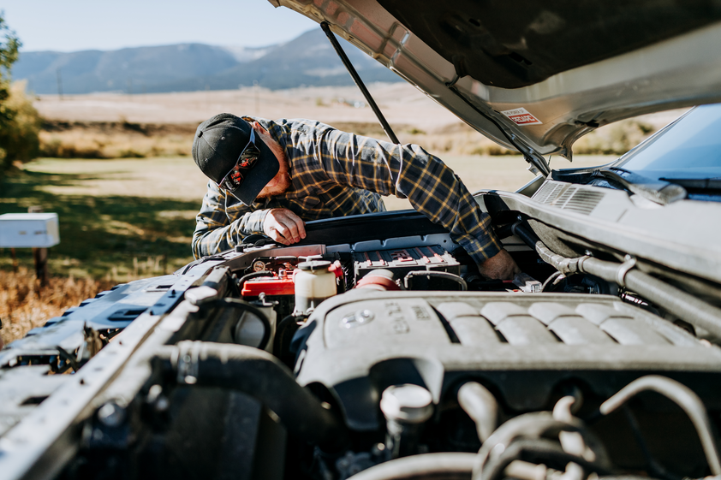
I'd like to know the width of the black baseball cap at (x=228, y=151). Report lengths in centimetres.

17 cm

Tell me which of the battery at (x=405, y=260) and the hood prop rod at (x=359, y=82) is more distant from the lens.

the hood prop rod

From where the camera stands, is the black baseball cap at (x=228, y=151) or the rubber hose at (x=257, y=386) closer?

the rubber hose

